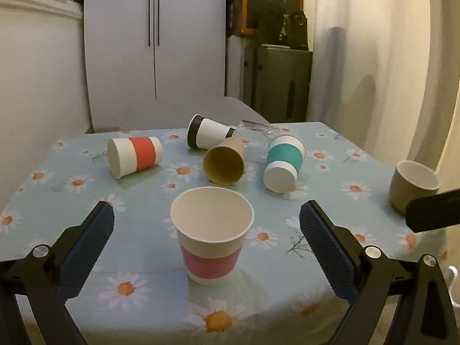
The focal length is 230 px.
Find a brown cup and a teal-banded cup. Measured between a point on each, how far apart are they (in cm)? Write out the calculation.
Brown cup: at (222, 161), depth ≈ 39.5 cm
Teal-banded cup: at (285, 150), depth ≈ 37.6 cm
Offset in the image plane ≈ 10.7 cm
Depth offset = 39.5 − 37.6 = 1.9 cm
Distance = √(offset in the image plane² + depth offset²) = √(10.7² + 1.9²) = 10.9 cm
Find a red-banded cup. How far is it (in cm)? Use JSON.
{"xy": [212, 219], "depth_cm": 21.3}
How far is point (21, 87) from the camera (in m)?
0.703
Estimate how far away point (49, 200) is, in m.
0.319
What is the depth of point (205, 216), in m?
0.214
